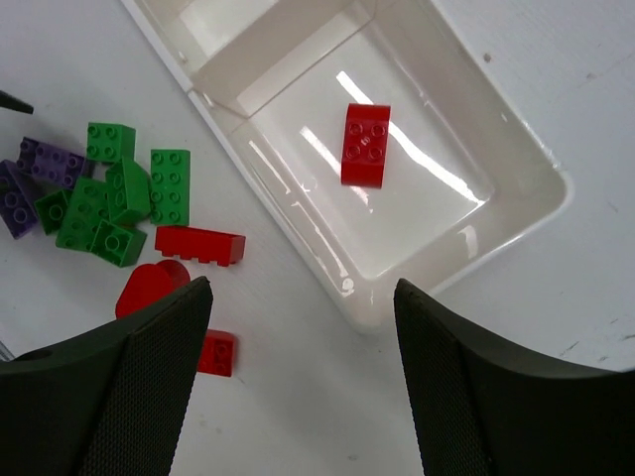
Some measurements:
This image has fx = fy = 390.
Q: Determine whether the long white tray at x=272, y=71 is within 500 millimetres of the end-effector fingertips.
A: yes
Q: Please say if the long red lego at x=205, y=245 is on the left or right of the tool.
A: left
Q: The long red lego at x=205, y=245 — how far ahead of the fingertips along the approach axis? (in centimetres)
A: about 10.7 centimetres
